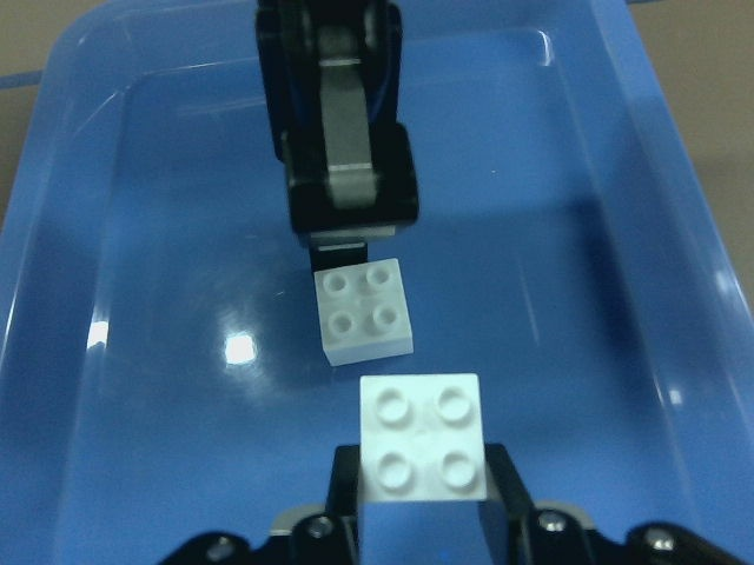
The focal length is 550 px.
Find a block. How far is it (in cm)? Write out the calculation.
Location: (422, 444)
Endpoints: (421, 376), (423, 500)
Span in the image = sqrt((423 - 421)^2 + (500 - 376)^2) = 124 px
Real span: about 3.1 cm
Distance from the camera = focal length * real span / span in the image = 550 * 3.1 / 124 = 13.8 cm
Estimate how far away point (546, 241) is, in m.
0.226
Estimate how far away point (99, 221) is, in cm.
24.6
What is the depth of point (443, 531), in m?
0.184
